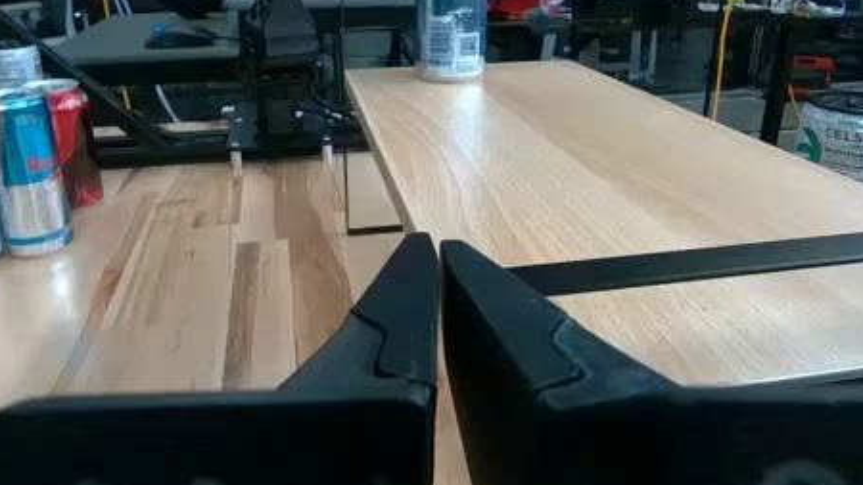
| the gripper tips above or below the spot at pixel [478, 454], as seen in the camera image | above |
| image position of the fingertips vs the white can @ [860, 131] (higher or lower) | lower |
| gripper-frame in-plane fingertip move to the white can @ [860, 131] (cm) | right 24.7 / down 5.2 |
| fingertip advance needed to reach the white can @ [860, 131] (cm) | 22.6 |
